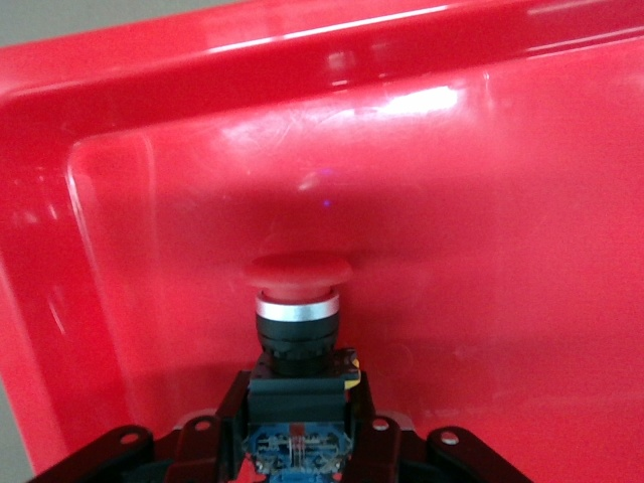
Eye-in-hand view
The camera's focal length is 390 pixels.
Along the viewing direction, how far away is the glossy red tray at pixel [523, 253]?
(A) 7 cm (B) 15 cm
(B)
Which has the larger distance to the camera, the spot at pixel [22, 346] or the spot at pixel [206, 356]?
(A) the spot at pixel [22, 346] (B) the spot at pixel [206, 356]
(B)
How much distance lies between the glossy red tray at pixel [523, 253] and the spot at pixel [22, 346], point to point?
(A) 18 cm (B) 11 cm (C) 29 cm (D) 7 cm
(A)
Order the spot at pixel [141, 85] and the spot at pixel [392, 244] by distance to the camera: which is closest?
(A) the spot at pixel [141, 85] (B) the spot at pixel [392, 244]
(A)
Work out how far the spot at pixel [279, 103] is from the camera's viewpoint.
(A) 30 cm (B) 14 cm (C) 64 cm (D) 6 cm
(B)
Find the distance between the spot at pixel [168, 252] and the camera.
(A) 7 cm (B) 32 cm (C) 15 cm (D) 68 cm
(C)
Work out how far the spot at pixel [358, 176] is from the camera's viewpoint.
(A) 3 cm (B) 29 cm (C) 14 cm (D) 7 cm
(C)
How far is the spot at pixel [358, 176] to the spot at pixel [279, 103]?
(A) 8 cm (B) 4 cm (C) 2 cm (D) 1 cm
(B)
